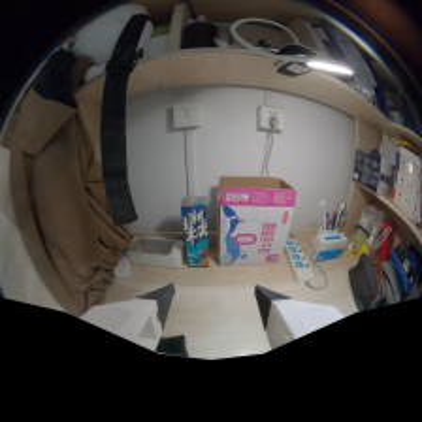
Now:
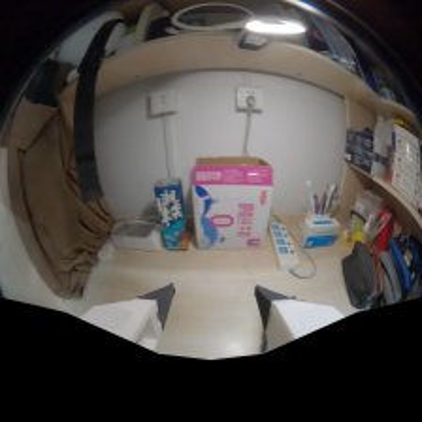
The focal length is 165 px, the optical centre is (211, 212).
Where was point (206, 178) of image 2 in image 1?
[235, 199]
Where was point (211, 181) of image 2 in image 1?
[240, 202]
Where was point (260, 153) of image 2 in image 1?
[280, 173]
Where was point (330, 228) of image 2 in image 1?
[339, 243]
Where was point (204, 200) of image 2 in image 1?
[231, 220]
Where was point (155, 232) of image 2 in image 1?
[176, 249]
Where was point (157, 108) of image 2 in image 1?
[180, 121]
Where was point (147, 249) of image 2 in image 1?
[168, 266]
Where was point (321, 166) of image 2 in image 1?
[330, 184]
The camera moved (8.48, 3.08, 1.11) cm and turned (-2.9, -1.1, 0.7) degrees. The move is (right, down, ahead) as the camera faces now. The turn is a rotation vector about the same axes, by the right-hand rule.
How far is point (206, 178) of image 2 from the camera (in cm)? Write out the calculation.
Same point in image 1: (235, 199)
Lens distortion: small
Without the rotation = (235, 199) rotated by (2.9, 1.1, -0.7) degrees = (238, 190)
Parallax in x = 238 - 206 = 32 px
Pixels from centre = 238 - 211 = 27 px
Depth = (focal length * move right - pixels from centre * move ahead) / parallax = (165 * 8.48 - 27 * 1.11) / 32 = (1399.2 - 29.97) / 32 = 1369.23 / 32 = 42.8 cm
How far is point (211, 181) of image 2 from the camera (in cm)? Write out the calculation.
Same point in image 1: (240, 202)
Lens distortion: small
Without the rotation = (240, 202) rotated by (2.9, 1.1, -0.7) degrees = (243, 193)
Parallax in x = 243 - 211 = 32 px
Pixels from centre = 243 - 211 = 32 px
Depth = (focal length * move right - pixels from centre * move ahead) / parallax = (165 * 8.48 - 32 * 1.11) / 32 = (1399.2 - 35.52) / 32 = 1363.68 / 32 = 42.6 cm
